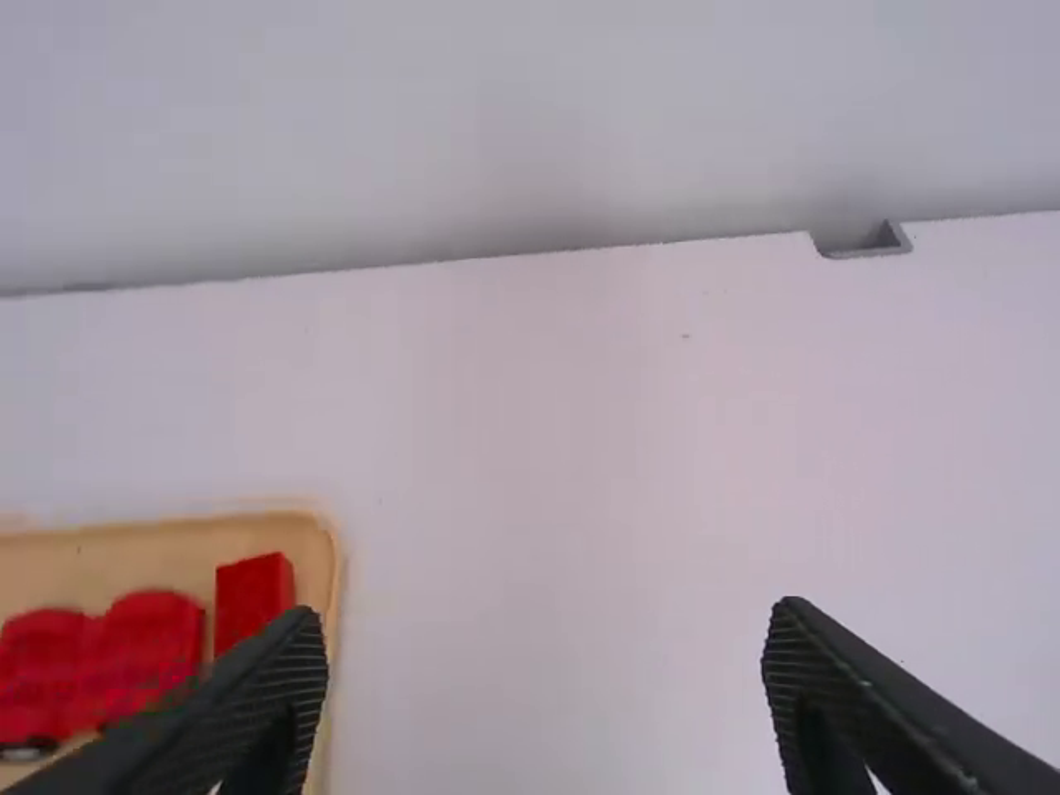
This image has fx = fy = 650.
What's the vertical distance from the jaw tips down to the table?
223 mm
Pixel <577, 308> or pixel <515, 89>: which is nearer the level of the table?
Pixel <577, 308>
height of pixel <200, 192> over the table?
54 mm
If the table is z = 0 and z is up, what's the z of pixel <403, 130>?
87 mm
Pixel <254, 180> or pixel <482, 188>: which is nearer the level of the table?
Pixel <482, 188>
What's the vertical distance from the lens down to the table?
321 mm
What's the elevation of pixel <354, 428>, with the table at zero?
0 mm
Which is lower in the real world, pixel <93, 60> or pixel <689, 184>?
Pixel <689, 184>
